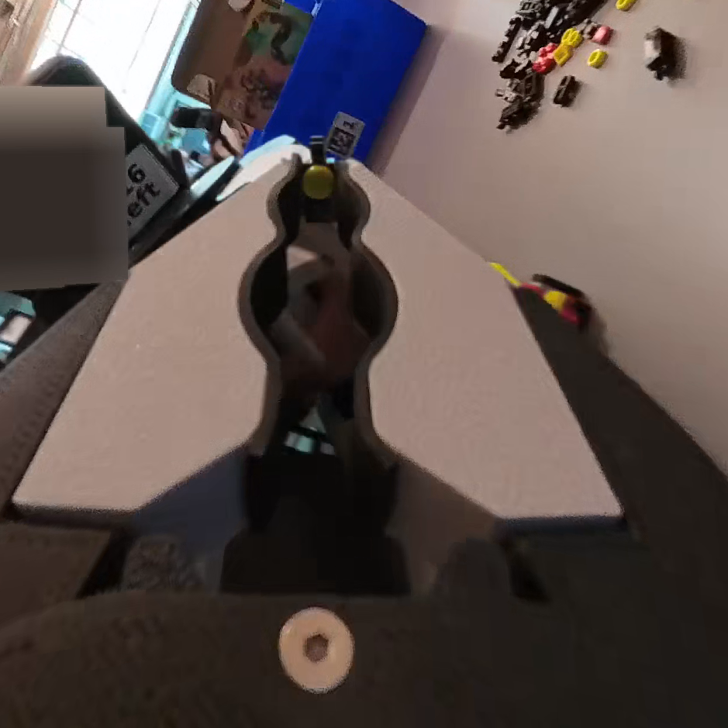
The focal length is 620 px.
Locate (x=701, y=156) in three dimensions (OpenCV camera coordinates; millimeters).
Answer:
(106, -68, 196)

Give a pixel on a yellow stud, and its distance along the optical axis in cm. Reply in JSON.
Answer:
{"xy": [318, 181], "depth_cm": 13.3}

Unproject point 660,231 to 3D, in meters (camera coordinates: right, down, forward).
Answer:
(0.095, -0.046, 0.205)

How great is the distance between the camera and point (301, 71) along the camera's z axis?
0.53m

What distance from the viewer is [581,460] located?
75mm

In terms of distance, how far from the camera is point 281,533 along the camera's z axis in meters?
0.28

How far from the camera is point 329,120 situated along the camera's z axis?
56.1 cm

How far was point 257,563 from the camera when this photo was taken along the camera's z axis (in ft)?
0.90

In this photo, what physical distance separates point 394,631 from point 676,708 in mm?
21

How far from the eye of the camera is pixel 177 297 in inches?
3.54

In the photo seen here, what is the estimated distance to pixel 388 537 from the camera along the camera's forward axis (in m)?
0.24

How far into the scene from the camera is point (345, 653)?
58mm
